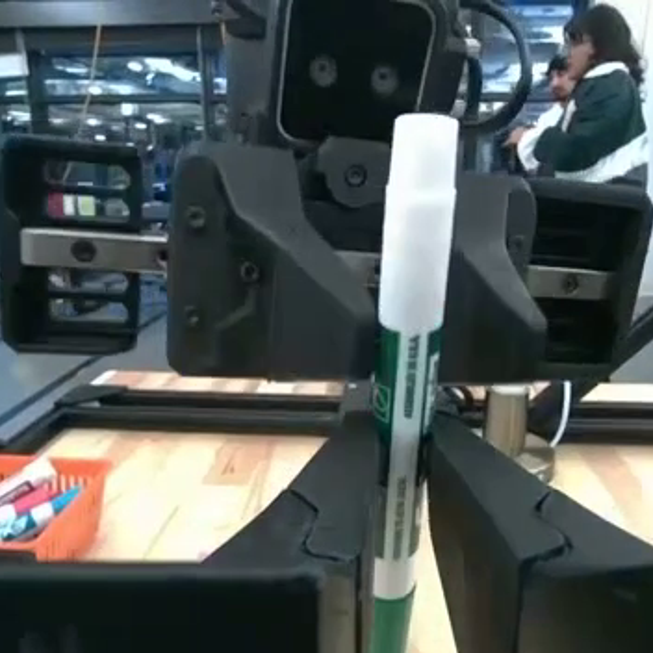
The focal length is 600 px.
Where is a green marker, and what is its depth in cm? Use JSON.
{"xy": [422, 186], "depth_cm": 9.0}
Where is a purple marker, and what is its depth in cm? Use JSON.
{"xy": [17, 529], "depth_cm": 40.8}
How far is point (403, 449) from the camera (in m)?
0.102
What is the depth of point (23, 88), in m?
4.396
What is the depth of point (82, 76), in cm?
433.4
